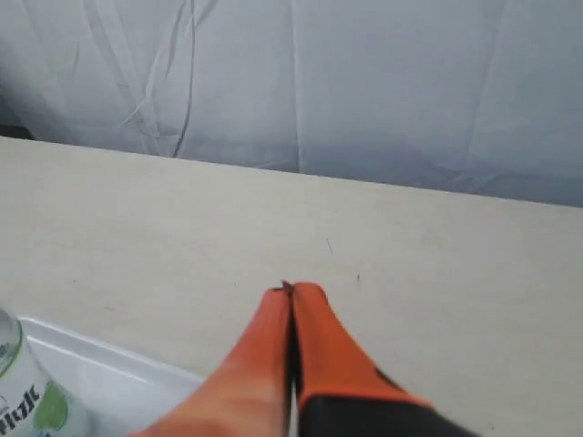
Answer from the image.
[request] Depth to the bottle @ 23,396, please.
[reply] I'd estimate 238 millimeters.
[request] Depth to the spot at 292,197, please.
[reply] I'd estimate 617 millimeters.
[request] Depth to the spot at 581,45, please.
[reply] I'd estimate 511 millimeters.
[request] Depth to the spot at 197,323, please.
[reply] I'd estimate 459 millimeters.
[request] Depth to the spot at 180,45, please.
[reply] I'd estimate 642 millimeters.
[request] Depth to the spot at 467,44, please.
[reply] I'd estimate 542 millimeters.
